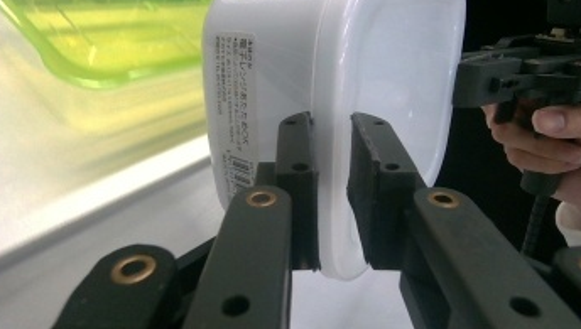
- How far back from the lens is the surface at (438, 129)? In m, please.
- about 0.197 m
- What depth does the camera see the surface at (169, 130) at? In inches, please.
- about 19.2 in
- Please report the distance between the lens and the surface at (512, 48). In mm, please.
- about 234 mm
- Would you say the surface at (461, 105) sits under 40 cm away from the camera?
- yes
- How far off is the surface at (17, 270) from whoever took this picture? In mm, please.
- about 309 mm
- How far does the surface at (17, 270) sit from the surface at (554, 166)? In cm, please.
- about 41.4 cm
